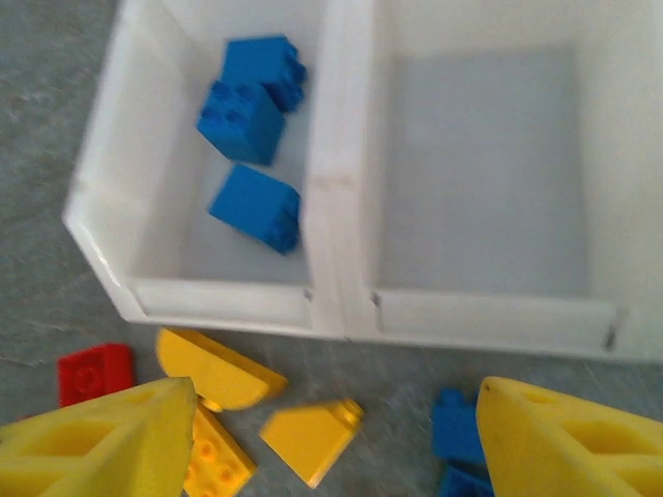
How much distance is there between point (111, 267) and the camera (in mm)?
192

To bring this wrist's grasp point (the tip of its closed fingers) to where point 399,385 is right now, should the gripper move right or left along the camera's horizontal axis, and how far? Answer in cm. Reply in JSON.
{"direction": "right", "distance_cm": 3.1}

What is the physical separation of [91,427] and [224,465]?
153 mm

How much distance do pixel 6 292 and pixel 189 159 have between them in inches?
6.36

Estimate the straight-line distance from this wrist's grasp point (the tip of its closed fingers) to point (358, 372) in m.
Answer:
0.119

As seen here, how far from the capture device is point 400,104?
0.238 m

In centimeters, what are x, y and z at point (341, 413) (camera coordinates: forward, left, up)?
(17.8, -0.2, -7.4)

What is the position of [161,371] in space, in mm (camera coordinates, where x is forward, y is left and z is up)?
(233, 101, -73)

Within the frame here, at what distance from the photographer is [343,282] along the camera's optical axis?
0.536 feet

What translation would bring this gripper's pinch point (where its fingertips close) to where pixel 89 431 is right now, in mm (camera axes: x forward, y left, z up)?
(-23, 44, 2)

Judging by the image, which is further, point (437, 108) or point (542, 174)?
point (437, 108)

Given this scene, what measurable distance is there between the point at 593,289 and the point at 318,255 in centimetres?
13.3

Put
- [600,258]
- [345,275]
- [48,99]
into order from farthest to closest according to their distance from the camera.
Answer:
[48,99], [600,258], [345,275]

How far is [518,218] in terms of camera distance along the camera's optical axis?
0.207 metres

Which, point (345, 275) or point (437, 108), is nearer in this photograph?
point (345, 275)

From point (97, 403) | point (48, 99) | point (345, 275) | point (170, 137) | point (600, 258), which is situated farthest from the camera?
point (48, 99)

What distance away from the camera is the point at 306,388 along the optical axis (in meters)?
0.212

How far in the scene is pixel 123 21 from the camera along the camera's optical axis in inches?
7.98

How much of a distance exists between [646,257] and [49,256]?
0.333 metres

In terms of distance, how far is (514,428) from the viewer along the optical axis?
0.251 ft

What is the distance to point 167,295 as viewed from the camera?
0.651 ft

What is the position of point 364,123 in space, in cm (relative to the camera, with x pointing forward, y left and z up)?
(15.5, -1.1, 4.6)

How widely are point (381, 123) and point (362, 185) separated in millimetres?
70

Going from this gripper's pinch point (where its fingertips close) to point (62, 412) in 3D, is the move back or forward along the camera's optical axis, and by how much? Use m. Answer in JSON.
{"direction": "back", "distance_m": 0.021}

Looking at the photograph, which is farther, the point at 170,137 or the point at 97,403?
the point at 170,137

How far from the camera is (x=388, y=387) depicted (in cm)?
20.2

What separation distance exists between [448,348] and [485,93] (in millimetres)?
143
